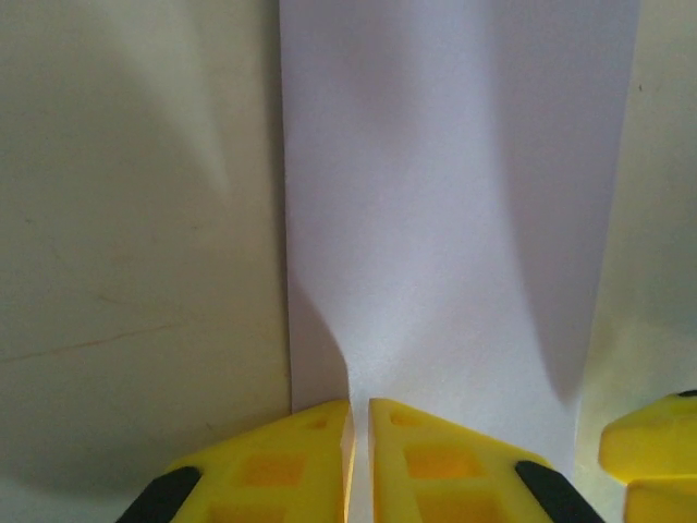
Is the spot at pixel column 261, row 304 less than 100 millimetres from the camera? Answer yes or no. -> Yes.
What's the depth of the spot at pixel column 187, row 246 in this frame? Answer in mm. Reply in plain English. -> I'd say 69 millimetres.
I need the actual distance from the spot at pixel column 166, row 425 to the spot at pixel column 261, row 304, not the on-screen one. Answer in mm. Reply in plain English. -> ~27 millimetres
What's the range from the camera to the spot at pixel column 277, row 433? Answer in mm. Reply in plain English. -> Somewhere near 74 millimetres.
